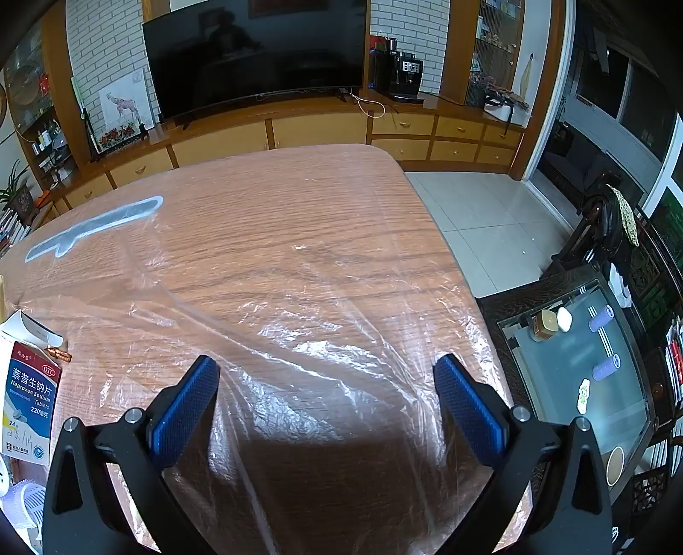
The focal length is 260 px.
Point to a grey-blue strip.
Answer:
(94,226)

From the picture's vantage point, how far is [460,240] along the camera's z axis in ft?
4.148

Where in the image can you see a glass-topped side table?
(588, 372)

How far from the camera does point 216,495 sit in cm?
7.8

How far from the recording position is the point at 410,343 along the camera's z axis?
12.2cm

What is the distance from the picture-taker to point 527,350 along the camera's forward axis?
385 millimetres

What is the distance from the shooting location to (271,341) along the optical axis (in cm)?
12.2

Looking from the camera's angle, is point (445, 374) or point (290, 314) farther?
point (290, 314)

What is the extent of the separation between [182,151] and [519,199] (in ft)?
7.674

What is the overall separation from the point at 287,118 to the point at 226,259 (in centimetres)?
139.6

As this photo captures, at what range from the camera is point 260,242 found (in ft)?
0.522

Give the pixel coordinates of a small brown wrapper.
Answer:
(57, 354)

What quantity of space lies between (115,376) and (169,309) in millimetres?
54

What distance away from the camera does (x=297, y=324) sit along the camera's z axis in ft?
0.418

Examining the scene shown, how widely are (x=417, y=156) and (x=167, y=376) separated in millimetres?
1871

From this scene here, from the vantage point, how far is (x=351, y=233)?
16.5 centimetres

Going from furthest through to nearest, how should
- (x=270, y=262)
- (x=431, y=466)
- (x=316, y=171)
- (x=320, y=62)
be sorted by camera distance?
(x=320, y=62)
(x=316, y=171)
(x=270, y=262)
(x=431, y=466)

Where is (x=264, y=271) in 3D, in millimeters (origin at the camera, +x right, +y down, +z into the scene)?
(-38, -9, 146)

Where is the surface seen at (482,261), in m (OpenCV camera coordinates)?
(0.780, -0.138, 1.183)

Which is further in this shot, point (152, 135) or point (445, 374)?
point (152, 135)

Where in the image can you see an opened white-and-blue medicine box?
(27, 397)
